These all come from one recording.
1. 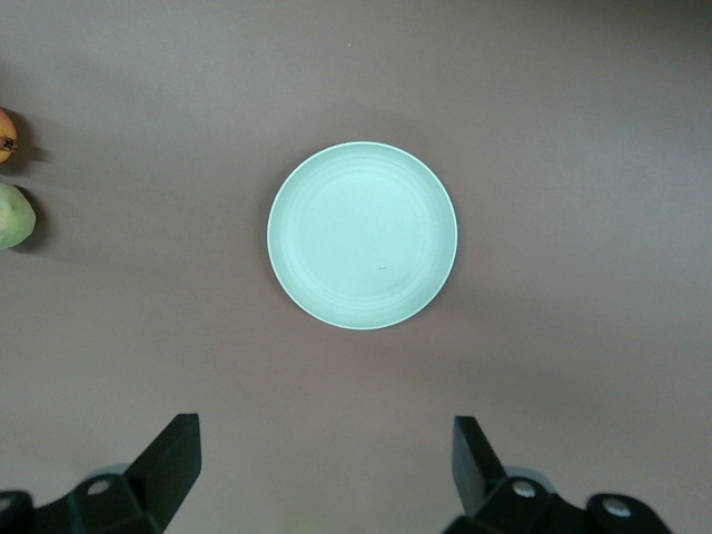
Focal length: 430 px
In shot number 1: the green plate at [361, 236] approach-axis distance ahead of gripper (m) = 0.37
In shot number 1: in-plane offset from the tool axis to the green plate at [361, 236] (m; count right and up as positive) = (0.02, 0.06)
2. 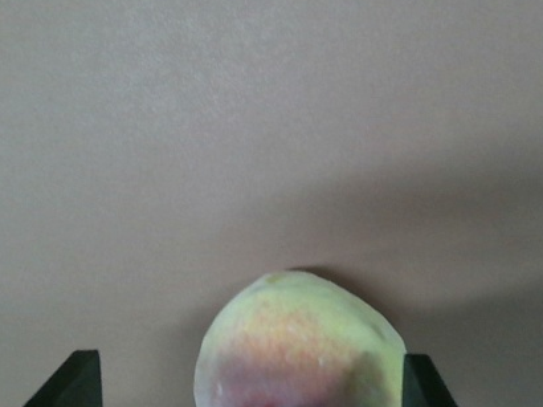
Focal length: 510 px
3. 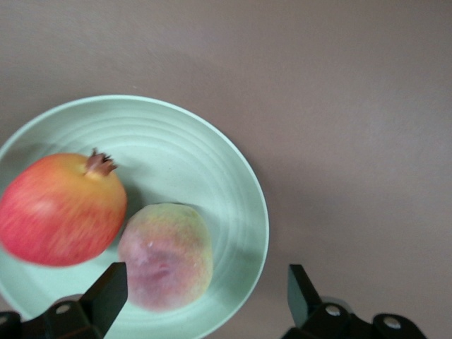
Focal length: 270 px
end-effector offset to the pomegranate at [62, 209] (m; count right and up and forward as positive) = (-0.09, 0.04, 0.00)
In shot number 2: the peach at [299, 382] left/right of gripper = right
